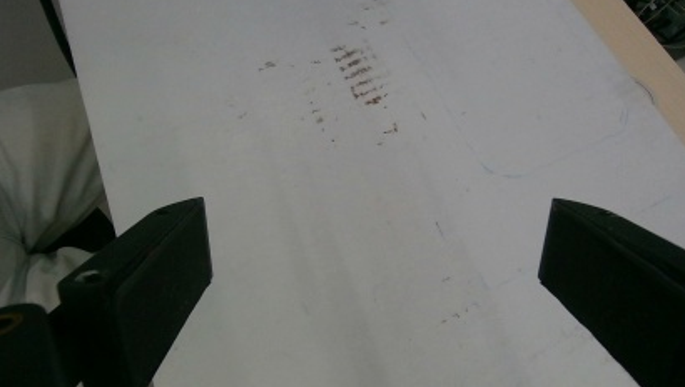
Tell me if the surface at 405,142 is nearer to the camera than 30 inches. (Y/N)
Y
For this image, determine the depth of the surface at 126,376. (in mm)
62 millimeters
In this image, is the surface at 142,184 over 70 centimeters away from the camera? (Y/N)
N
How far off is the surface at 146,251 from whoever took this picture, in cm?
6.8 centimeters
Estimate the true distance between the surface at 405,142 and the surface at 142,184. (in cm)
22.3 centimeters
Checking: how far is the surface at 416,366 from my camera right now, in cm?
26.4 centimeters
